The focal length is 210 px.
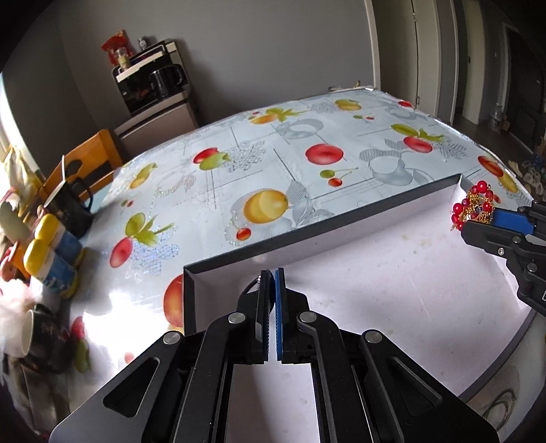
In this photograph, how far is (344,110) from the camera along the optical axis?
15.08 inches

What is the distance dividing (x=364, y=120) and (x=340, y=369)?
0.411 meters

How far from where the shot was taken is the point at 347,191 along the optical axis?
22.8cm

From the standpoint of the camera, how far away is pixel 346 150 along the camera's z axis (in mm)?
283

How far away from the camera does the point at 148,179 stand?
36.8 cm

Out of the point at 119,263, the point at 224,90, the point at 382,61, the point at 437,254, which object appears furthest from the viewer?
the point at 382,61

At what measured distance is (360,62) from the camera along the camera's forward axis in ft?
3.471

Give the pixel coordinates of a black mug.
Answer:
(70,208)

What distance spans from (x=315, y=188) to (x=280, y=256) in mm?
108

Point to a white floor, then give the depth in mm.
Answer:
(392,272), 153 mm

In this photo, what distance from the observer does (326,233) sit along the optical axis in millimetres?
165

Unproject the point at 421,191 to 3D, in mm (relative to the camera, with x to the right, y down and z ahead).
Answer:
(138, -32, 159)

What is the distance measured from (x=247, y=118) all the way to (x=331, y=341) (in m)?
0.483

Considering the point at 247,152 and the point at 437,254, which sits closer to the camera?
the point at 437,254

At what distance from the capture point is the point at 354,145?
28.7 cm

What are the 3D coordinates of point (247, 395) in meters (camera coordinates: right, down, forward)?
(-0.019, 0.125, 0.116)

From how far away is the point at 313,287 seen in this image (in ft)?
0.536

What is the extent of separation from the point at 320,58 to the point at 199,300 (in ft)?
4.827

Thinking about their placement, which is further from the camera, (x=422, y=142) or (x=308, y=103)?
(x=308, y=103)
